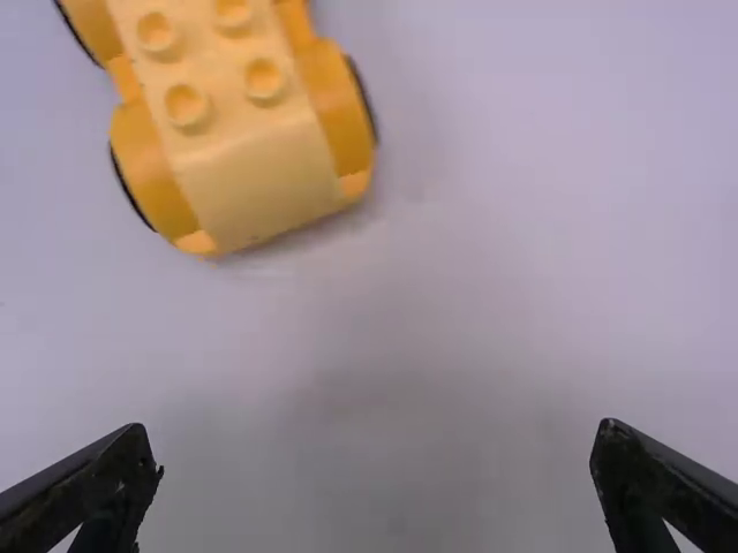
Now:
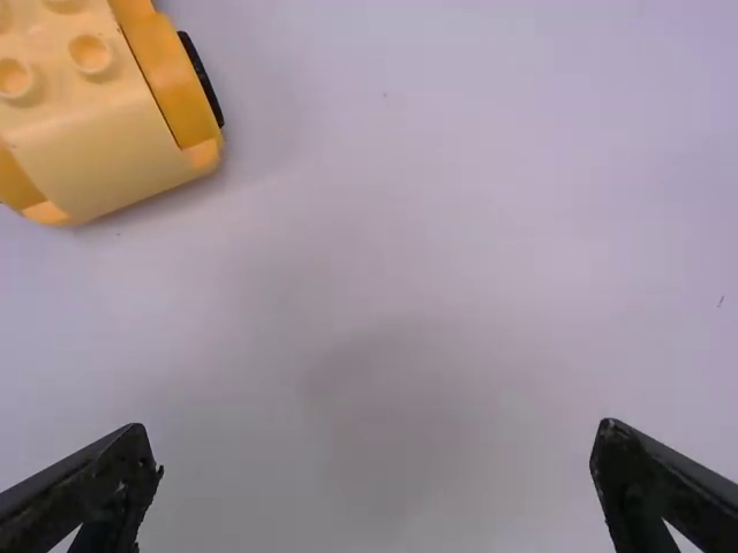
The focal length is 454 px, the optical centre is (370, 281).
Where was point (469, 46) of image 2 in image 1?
[647, 61]
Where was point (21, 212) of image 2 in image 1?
[174, 242]
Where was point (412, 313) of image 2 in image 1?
[572, 368]
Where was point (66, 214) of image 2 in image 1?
[213, 245]
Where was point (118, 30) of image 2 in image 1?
[288, 53]
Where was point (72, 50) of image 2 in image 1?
[245, 74]
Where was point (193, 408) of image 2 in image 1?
[323, 458]
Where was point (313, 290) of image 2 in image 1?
[459, 335]
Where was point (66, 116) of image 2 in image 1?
[230, 143]
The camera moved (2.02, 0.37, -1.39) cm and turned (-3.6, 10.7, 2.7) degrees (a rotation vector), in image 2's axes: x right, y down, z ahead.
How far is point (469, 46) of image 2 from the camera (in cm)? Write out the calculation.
Same point in image 1: (647, 61)
Lens distortion: small
Corrected for the turn = (647, 61) rotated by (3.6, -10.7, -2.7) degrees = (538, 36)
Disparity in x = 538 − 469 = 69 px
Pixels from centre = 538 − 370 = 168 px
Depth = (focal length × move right − pixels from centre × move ahead) / disparity = (454 × 2.02 − 168 × (-1.39)) / 69 = (917.08 − (-233.52)) / 69 = 1150.6 / 69 = 16.7 cm
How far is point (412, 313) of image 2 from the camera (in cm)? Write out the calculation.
Same point in image 1: (572, 368)
Lens distortion: small
Corrected for the turn = (572, 368) rotated by (3.6, -10.7, -2.7) degrees = (479, 327)
Disparity in x = 479 − 412 = 67 px
Pixels from centre = 479 − 370 = 109 px
Depth = (focal length × move right − pixels from centre × move ahead) / disparity = (454 × 2.02 − 109 × (-1.39)) / 67 = (917.08 − (-151.51)) / 67 = 1068.59 / 67 = 15.9 cm
